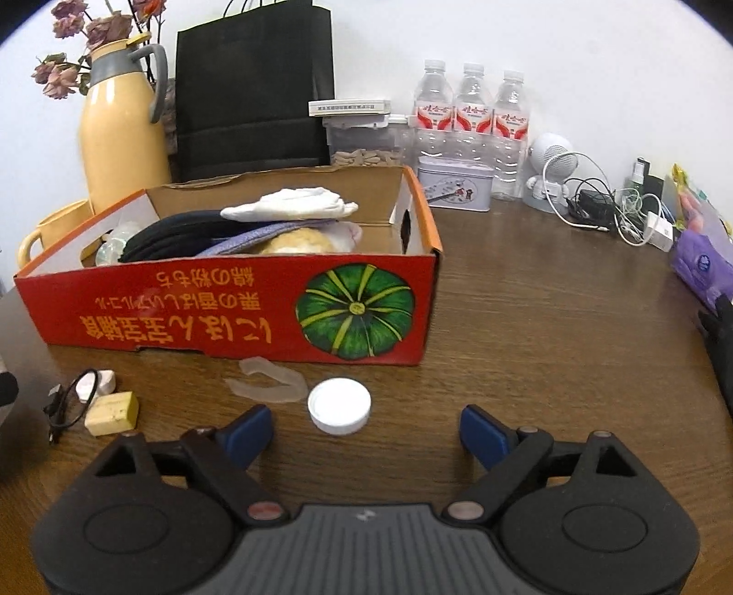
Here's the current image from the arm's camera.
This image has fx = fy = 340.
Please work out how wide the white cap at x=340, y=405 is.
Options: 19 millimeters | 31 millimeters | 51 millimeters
31 millimeters
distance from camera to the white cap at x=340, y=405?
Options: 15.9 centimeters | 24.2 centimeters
15.9 centimeters
